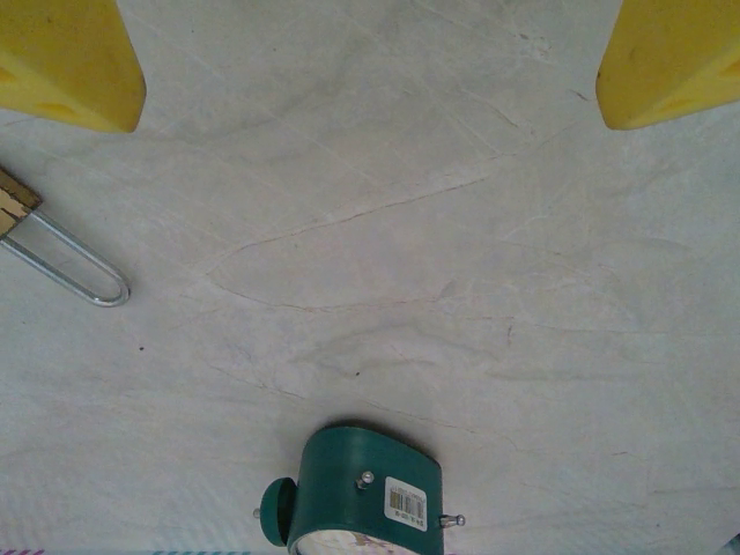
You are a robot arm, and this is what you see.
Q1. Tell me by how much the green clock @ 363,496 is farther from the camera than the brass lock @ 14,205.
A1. 6.3 centimetres

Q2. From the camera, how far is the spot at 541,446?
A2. 27.3 centimetres

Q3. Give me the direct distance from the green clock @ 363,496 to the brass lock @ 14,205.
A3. 19.1 centimetres

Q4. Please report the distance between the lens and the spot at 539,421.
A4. 25.7 centimetres

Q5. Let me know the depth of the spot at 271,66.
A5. 14.0 centimetres

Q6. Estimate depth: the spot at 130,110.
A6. 8.9 centimetres

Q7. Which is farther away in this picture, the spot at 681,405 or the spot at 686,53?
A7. the spot at 681,405

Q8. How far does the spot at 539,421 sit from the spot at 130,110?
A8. 24.8 centimetres

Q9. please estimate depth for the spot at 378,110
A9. 14.8 centimetres

